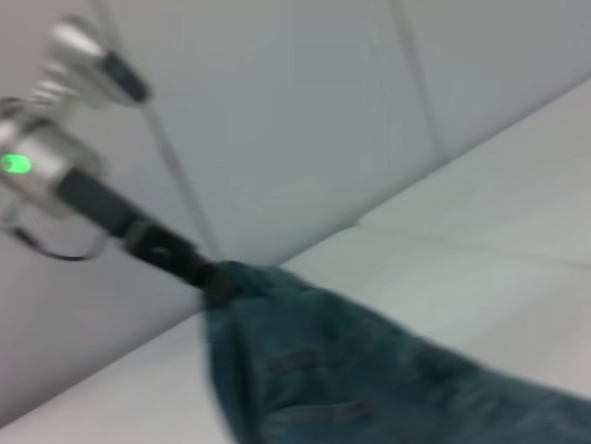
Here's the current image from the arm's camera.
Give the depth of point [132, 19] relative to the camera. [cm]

Approximately 72.9 centimetres.

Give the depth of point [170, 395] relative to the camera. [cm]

Approximately 64.2 centimetres.

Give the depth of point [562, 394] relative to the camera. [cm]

Approximately 40.3 centimetres.

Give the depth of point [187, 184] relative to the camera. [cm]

Approximately 79.5 centimetres.

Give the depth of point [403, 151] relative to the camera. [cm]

Approximately 91.3 centimetres.

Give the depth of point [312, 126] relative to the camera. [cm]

Approximately 84.4 centimetres.

